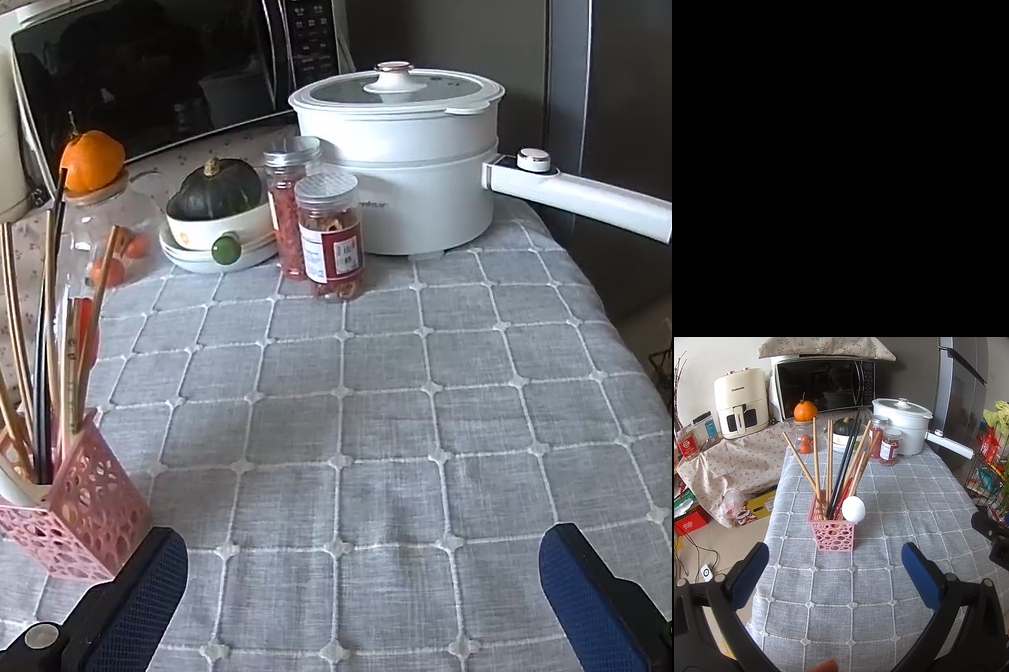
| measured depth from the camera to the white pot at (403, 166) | 0.466 m. |
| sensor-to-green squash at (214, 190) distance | 0.539 m. |
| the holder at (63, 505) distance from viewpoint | 0.241 m. |
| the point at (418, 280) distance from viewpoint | 0.512 m. |
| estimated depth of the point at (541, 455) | 0.327 m. |
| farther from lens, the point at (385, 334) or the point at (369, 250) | The point at (369, 250). |
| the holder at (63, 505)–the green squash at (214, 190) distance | 0.393 m. |
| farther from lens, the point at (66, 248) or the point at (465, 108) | The point at (66, 248). |
